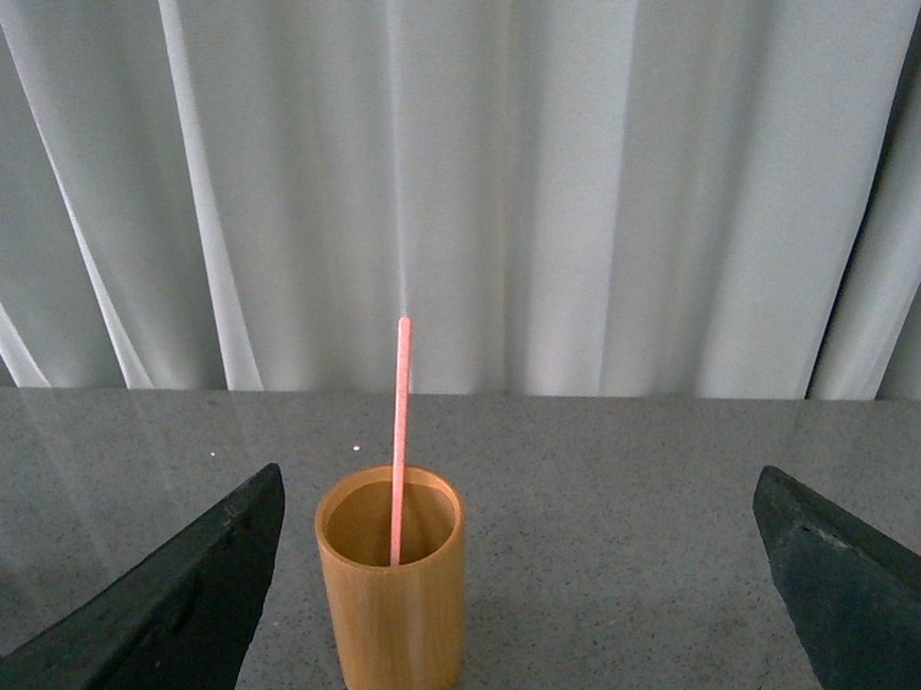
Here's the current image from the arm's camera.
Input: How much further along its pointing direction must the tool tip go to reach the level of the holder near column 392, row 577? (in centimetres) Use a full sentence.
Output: Depth-wise, along the approach, the holder near column 392, row 577 lies in front of the fingers by 11.2 centimeters.
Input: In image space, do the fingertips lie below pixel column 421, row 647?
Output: No.
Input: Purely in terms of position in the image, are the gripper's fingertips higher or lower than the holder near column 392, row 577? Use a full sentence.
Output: In the image, the gripper's fingertips appear higher than the holder near column 392, row 577.
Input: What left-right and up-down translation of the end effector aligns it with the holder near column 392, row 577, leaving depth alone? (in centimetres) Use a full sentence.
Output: The gripper is lined up with the holder near column 392, row 577 once it moves 4.2 centimeters to the left and 16.7 centimeters down.
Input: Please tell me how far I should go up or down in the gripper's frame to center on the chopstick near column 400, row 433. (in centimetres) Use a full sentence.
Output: The up/down offset of the chopstick near column 400, row 433 from the tool axis, in the end effector's frame, is 14.0 centimeters down.
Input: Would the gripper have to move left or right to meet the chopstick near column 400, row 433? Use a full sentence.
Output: In this image, the chopstick near column 400, row 433 sits on the gripper's left.
